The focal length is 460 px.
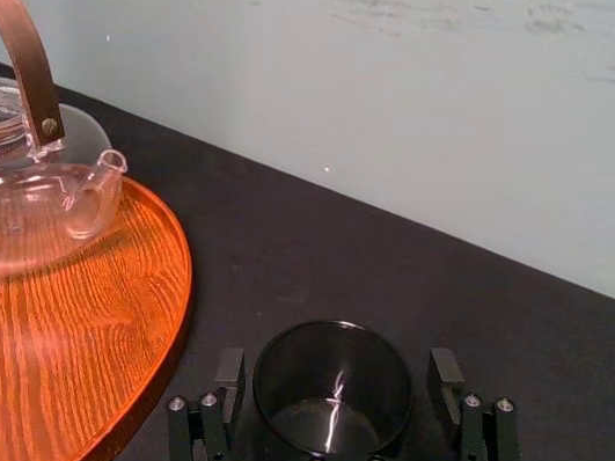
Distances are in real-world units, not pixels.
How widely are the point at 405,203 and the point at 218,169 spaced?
7.22 inches

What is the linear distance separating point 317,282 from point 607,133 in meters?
0.21

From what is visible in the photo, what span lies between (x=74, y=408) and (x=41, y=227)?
0.11 metres

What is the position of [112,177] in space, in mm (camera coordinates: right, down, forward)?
(-113, -31, 267)

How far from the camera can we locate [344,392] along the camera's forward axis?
0.23 meters

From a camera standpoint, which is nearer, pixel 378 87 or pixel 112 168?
pixel 112 168

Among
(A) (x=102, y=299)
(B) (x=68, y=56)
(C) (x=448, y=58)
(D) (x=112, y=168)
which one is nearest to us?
(D) (x=112, y=168)

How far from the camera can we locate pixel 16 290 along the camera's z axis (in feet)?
0.95

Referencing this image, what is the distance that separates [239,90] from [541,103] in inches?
10.58

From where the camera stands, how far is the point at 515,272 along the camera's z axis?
34.5 cm

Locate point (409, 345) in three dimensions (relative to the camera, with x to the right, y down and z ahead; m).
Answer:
(0.063, 0.071, 0.279)

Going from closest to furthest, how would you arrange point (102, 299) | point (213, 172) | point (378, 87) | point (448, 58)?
point (102, 299) → point (448, 58) → point (378, 87) → point (213, 172)

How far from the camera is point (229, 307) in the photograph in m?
0.29

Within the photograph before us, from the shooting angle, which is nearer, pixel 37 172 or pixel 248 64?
pixel 37 172

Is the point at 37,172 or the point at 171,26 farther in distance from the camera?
the point at 171,26

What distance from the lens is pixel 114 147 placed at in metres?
0.47

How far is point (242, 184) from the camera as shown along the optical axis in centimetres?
42.5

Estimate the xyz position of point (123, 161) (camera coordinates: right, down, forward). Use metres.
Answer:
(-0.107, -0.040, 0.268)

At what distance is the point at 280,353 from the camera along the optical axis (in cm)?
20.4

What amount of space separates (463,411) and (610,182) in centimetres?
23.0

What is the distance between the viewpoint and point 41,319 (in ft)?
0.90

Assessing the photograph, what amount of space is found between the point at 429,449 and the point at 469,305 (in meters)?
0.12

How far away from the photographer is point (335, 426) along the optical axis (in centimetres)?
22.5
